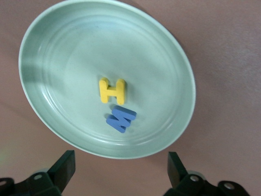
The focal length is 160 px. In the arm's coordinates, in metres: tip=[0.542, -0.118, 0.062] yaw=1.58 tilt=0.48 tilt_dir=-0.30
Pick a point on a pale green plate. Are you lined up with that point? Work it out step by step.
Pale green plate: at (53, 45)
Where the gripper would land: (130, 124)
Offset right in the picture ≈ -0.084 m
Offset up in the picture ≈ 0.102 m
Picture right, in the arm's axes = (cos(yaw), sin(yaw)) = (cos(1.58), sin(1.58)) = (-0.009, 1.000)
Picture up, in the arm's axes = (-sin(yaw), cos(yaw)) = (-1.000, -0.009)
Move = offset right · picture right + offset up · picture up = -0.084 · (-0.009, 1.000) + 0.102 · (-1.000, -0.009) = (-0.101, -0.085) m
New position = tip + move = (0.542, -0.118) + (-0.101, -0.085) = (0.441, -0.203) m
Distance to move = √((-0.101)² + (-0.085)²) = 0.132 m
Lined up (within 0.02 m)? 0.132 ≥ 0.02, so no
